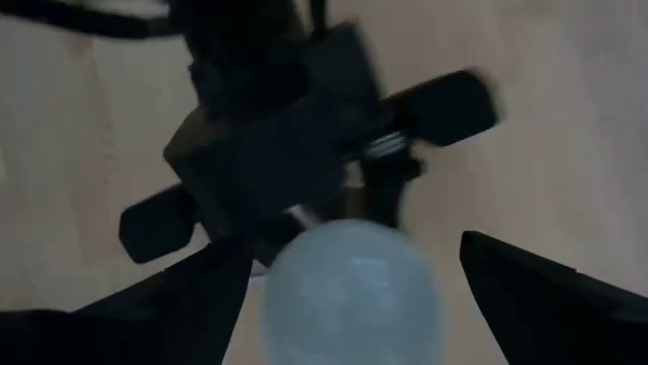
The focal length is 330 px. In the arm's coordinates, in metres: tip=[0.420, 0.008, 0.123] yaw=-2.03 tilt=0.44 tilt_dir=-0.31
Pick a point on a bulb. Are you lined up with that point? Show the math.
Bulb: pixel (349, 314)
Spot straight below the gripper: (354, 223)
Gap right in the picture ≈ -0.003 m
Gap up in the picture ≈ -0.025 m
Picture right, in the arm's axes = (cos(yaw), sin(yaw)) = (cos(-2.03), sin(-2.03)) = (-0.443, -0.896)
Picture up, in the arm's axes = (-sin(yaw), cos(yaw)) = (0.896, -0.443)
Move = gap right * picture right + gap up * picture up = -0.003 * (-0.443, -0.896) + (-0.025) * (0.896, -0.443) = (-0.021, 0.014) m
Target = tip + move = (0.420, 0.008) + (-0.021, 0.014) = (0.399, 0.022) m
Distance to move = sqrt((-0.021)^2 + 0.014^2) = 0.025 m
Lined up (within 0.02 m)? 0.025 >= 0.02, so no
